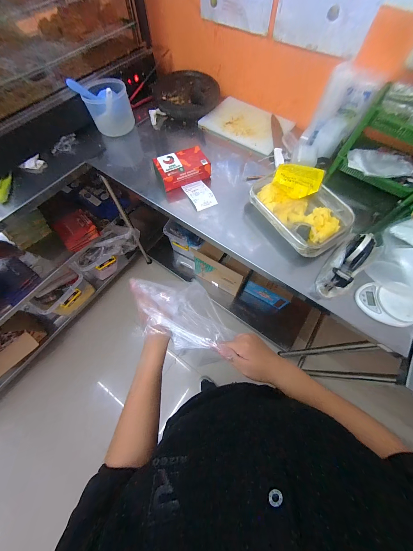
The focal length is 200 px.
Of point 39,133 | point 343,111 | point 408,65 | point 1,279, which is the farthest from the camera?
point 1,279

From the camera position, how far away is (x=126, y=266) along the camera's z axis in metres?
1.371

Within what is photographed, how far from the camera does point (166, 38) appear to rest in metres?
0.869

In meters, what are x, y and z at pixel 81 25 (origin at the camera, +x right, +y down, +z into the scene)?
(-0.472, -0.942, 0.749)

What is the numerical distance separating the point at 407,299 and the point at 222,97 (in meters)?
1.096

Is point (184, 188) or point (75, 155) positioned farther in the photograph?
point (75, 155)

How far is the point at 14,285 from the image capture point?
98.6 cm

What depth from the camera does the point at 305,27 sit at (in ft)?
2.110

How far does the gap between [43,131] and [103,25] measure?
494 millimetres

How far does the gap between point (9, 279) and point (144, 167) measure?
2.838 feet

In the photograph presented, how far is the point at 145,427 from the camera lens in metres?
0.351

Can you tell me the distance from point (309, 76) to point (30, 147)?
1.086 metres

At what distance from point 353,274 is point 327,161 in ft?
1.646

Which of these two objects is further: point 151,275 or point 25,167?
point 151,275

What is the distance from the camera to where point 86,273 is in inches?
45.20

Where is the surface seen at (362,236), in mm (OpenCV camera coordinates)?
(408, -103, 520)

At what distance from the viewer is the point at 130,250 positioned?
46.54 inches

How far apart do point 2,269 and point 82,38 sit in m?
1.038

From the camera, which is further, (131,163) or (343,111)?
(131,163)

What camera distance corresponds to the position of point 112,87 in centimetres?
71.9

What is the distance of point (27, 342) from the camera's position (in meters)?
1.031

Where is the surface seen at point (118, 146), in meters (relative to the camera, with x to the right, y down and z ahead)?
(-0.391, -0.573, 0.883)

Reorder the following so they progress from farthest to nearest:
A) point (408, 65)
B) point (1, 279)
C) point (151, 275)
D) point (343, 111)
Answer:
point (151, 275) > point (1, 279) > point (343, 111) > point (408, 65)
